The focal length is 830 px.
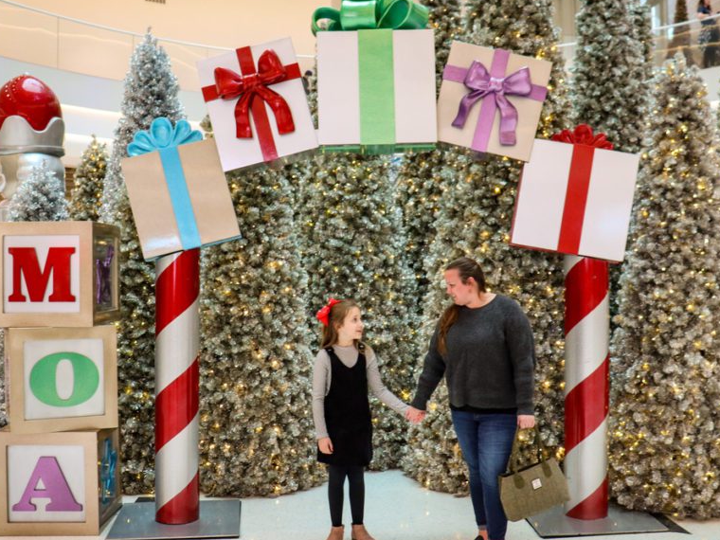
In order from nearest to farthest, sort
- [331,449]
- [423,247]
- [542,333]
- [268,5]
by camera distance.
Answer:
[331,449], [542,333], [423,247], [268,5]

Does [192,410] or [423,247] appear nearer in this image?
[192,410]

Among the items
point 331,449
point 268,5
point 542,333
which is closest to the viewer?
point 331,449

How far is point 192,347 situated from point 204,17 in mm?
16353

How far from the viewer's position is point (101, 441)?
14.6ft

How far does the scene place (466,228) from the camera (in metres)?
4.99

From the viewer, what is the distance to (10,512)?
14.1ft

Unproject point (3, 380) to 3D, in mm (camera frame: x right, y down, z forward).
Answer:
(-2237, 692, 5192)

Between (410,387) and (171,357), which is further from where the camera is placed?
(410,387)

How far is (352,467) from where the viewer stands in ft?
13.2

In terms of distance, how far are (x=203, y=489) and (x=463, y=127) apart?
2671 millimetres

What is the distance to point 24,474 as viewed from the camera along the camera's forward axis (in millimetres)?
4281

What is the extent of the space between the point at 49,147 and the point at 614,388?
399 cm

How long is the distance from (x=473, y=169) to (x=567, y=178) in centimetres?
74

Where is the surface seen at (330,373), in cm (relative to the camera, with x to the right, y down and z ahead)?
(-14, 50, 399)

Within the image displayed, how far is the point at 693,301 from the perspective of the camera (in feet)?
14.8

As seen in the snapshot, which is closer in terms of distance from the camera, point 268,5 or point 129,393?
point 129,393

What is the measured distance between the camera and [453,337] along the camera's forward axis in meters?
3.91

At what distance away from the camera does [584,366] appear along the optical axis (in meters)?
4.48

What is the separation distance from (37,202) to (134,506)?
190cm

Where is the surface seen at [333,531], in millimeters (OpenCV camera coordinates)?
(-127, 1275, 4063)

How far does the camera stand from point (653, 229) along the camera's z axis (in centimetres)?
460

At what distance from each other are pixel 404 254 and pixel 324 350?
7.08 ft
